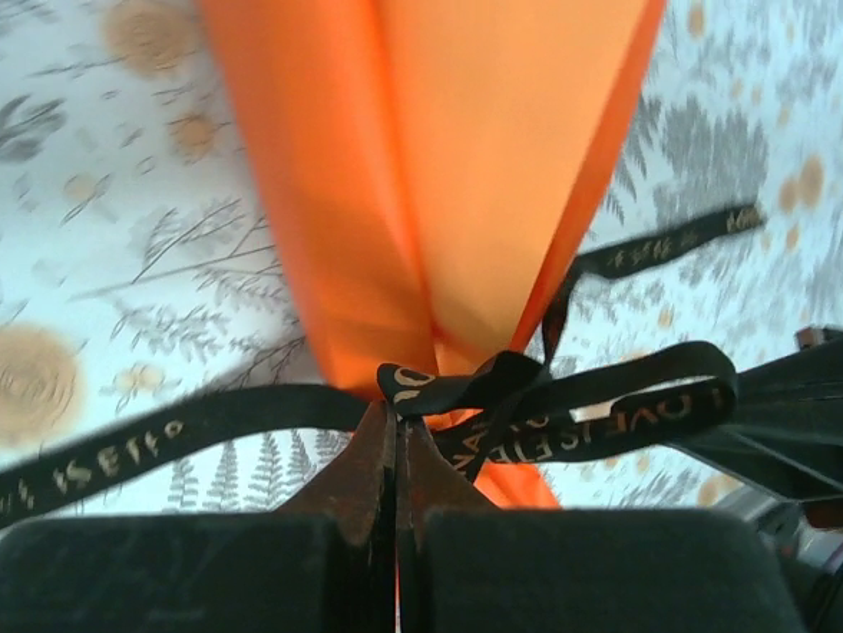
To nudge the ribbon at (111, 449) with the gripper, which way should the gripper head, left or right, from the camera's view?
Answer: left
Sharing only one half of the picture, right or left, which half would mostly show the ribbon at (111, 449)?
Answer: left
